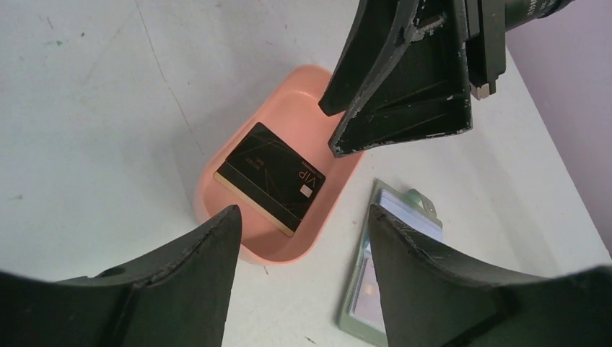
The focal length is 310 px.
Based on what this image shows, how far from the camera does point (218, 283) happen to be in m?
0.11

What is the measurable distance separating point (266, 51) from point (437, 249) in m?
0.30

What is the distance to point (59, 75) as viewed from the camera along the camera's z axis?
231 millimetres

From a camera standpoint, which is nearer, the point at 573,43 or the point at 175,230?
the point at 175,230

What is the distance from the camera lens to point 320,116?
33.3cm

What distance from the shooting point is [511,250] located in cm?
42.4

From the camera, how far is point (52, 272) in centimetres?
19.5

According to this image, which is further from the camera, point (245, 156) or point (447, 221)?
point (447, 221)

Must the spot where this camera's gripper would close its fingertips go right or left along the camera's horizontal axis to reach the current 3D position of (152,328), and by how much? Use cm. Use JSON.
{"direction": "left", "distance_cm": 3.1}

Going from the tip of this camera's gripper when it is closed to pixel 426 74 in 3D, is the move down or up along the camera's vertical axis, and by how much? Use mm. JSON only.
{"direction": "up", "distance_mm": 70}

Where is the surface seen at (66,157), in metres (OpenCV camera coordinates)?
(-0.171, -0.012, 0.217)

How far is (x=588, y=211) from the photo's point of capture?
622mm

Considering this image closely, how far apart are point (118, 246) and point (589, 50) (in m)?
0.80

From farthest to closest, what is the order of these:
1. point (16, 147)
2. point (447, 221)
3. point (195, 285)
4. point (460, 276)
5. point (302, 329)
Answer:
point (447, 221), point (302, 329), point (16, 147), point (195, 285), point (460, 276)

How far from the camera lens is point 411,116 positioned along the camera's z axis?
178 mm

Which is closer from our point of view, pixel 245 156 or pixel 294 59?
pixel 245 156

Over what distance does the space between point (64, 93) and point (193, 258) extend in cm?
22.2

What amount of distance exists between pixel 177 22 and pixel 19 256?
8.90 inches

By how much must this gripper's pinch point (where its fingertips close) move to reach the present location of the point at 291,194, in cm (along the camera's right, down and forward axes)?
(-1.3, 0.0, 13.5)

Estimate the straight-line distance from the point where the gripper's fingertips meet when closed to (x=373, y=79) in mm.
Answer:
77

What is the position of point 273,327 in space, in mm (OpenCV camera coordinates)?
(-28, 122, 247)

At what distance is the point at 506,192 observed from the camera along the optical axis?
46.2 centimetres

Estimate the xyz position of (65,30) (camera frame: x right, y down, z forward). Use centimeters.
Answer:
(-19.1, -11.3, 24.2)

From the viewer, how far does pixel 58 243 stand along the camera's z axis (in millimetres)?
200

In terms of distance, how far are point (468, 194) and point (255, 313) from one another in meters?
0.32

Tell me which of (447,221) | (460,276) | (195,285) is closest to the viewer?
(460,276)

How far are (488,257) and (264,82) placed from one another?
13.89 inches
